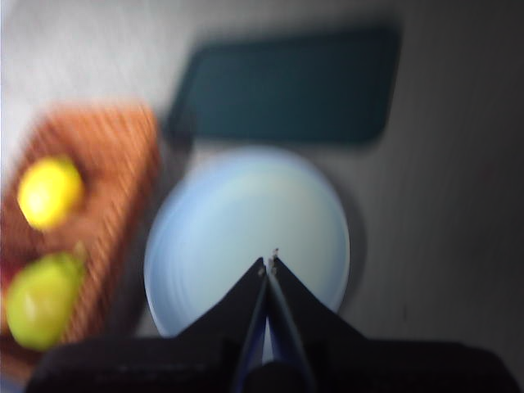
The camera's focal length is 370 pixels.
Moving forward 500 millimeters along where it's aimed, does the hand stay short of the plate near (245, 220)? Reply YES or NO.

NO

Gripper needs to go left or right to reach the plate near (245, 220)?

left

